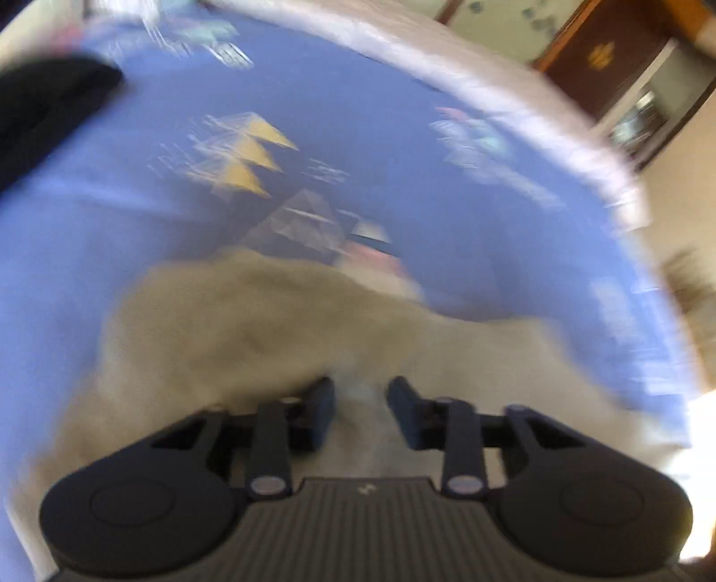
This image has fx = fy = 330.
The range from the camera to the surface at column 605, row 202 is eighty-six centimetres.
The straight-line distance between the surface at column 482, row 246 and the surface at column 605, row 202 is ninety-one centimetres.
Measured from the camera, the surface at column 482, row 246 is thirty-three centimetres away.
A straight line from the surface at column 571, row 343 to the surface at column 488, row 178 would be twenty-seven centimetres long.
